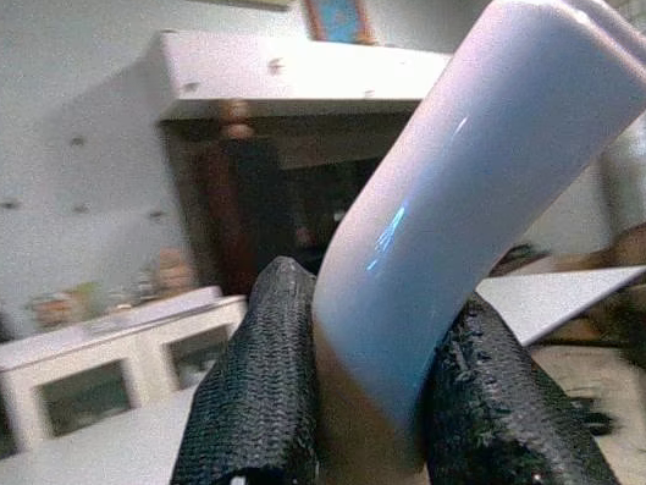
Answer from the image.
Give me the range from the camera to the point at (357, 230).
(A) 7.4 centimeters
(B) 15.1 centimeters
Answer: (A)
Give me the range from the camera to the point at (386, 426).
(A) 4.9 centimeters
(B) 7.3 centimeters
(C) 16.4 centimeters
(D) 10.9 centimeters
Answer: (B)
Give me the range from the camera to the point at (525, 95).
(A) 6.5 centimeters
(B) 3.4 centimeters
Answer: (A)
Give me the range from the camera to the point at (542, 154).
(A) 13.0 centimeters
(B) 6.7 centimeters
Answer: (B)
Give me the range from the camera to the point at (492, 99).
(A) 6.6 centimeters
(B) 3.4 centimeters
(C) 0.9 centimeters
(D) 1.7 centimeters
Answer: (A)
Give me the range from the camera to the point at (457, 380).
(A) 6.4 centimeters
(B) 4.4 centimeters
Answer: (A)
